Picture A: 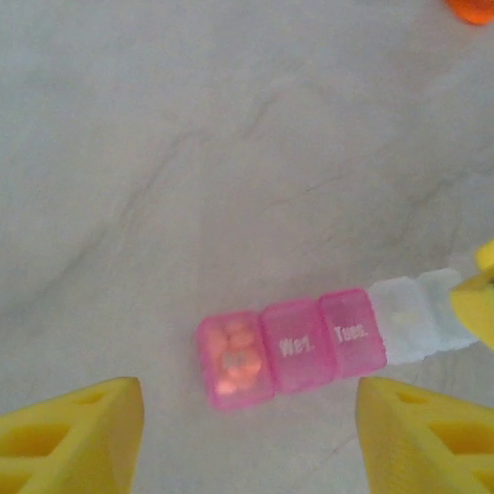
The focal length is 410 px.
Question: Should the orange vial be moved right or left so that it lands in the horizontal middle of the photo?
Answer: Left.

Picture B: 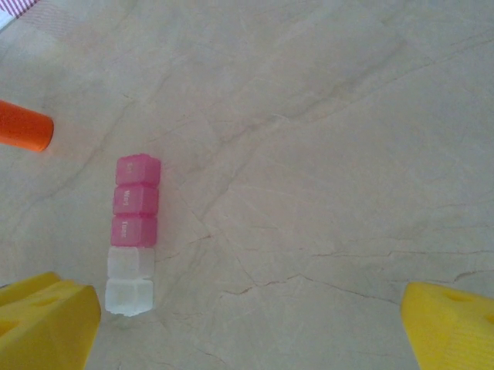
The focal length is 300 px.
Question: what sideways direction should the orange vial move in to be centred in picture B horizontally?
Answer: Right.

